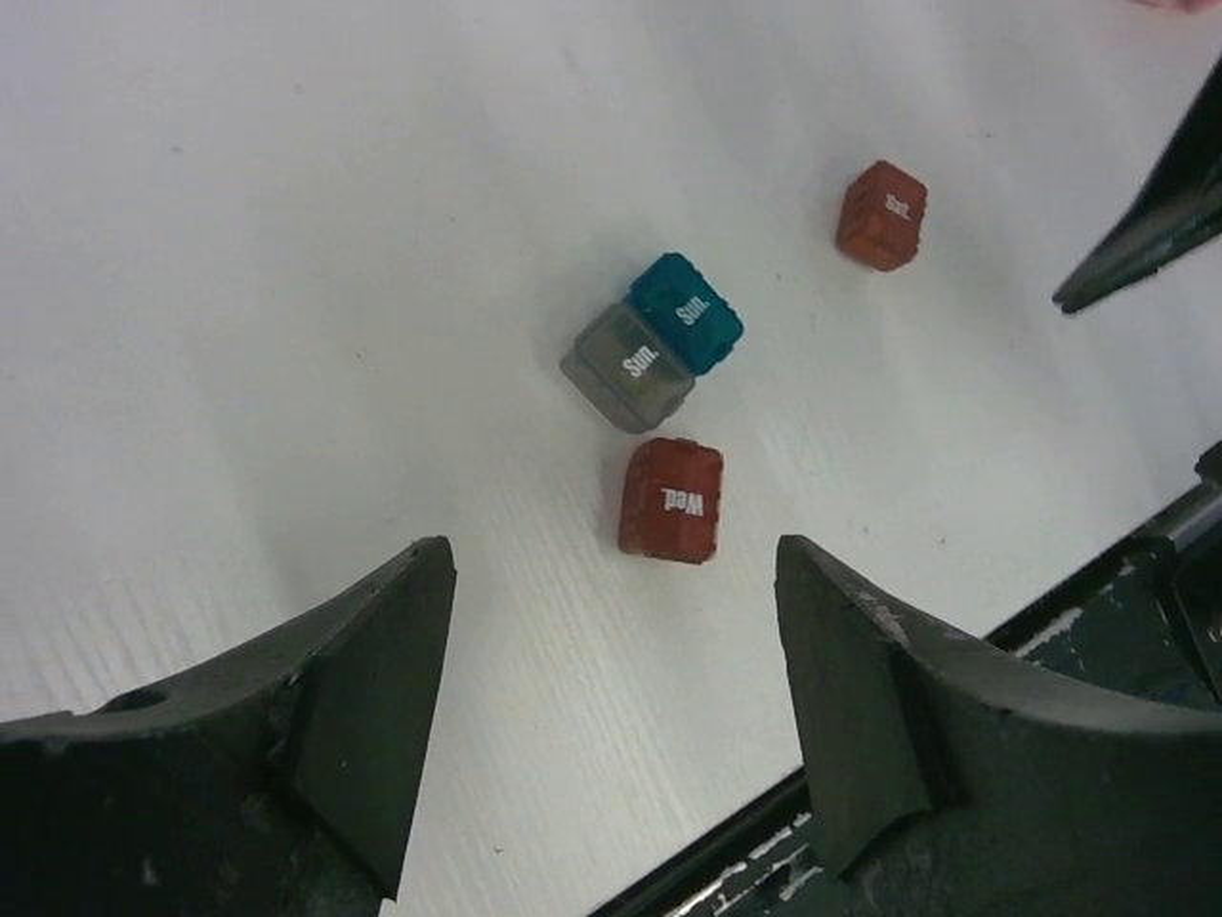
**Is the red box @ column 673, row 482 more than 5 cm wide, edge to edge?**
no

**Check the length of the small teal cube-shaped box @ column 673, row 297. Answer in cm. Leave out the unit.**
4.0

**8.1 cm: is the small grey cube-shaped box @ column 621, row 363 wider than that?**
no

